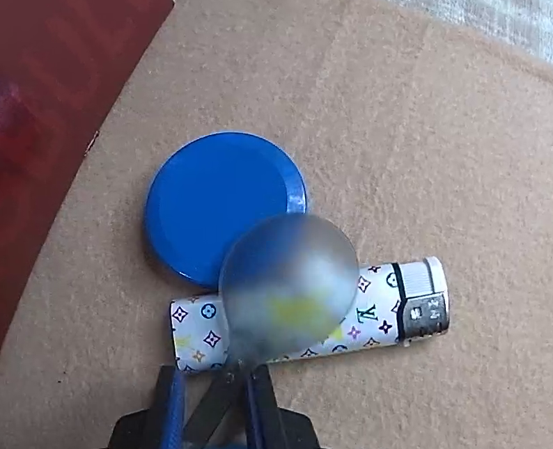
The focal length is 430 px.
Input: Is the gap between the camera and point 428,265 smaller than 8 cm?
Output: no
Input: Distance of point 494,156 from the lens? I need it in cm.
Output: approx. 13.8 cm
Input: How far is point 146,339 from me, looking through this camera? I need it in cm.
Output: approx. 13.0 cm
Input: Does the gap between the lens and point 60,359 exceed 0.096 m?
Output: yes
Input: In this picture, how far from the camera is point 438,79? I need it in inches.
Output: approx. 5.9 in
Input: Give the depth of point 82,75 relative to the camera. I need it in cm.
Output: approx. 13.4 cm
